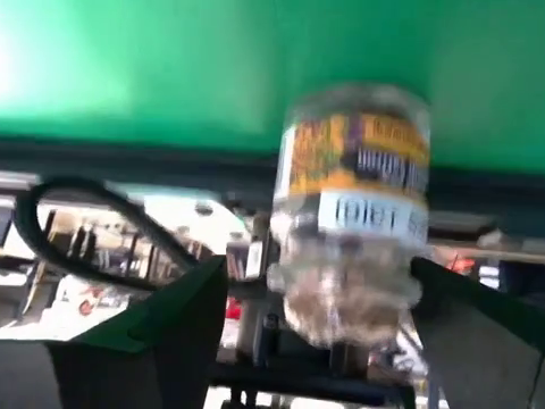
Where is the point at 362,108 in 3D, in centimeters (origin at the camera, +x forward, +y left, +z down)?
(8.7, -2.1, -2.3)

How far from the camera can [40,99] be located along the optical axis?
0.116m

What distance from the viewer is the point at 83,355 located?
0.134ft

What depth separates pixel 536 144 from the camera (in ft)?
0.347

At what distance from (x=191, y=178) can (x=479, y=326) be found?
105mm

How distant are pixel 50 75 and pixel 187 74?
4.1 centimetres

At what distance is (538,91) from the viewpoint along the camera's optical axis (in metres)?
0.083

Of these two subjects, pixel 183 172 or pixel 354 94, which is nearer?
pixel 354 94

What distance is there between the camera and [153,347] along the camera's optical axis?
5.8cm

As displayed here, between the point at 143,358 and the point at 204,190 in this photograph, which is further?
the point at 204,190

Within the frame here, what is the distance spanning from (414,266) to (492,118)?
1.73 inches

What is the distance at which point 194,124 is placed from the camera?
0.394 ft

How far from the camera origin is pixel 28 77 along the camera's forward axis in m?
0.105

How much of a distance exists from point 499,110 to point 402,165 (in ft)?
0.102

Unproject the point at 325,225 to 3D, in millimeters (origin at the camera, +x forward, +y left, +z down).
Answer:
(85, -12, 5)

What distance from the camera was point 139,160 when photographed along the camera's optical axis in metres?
0.145

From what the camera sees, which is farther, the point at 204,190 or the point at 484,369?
the point at 204,190

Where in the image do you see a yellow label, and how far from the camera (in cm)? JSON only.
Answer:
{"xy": [354, 205], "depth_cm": 8.3}
